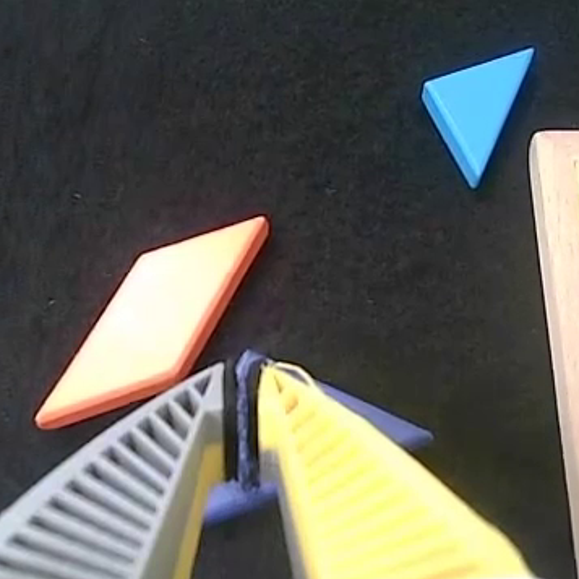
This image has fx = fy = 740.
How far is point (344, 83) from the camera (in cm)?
21.9
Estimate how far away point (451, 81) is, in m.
0.209
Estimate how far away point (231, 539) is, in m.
0.166
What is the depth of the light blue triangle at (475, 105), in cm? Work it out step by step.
Physical size: about 2.5 cm
Endpoints: (423, 83), (507, 119)
Apparent size = sqrt((507 - 423)^2 + (119 - 83)^2) = 91 px
Depth = focal length * physical size / apparent size = 740 * 2.5 / 91 = 20.3 cm
